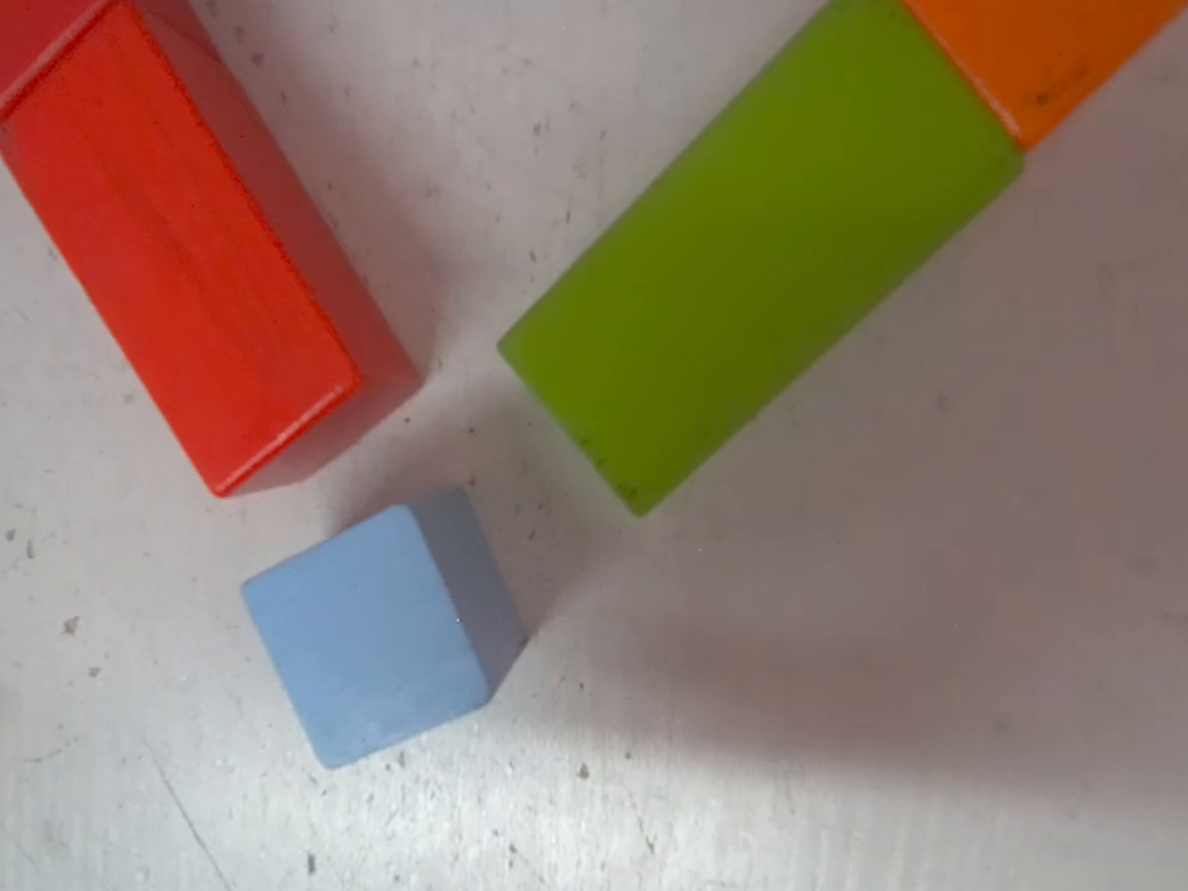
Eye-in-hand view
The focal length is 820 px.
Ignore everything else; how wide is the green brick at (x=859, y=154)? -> 0.031 m.
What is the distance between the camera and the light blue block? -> 0.120 m.
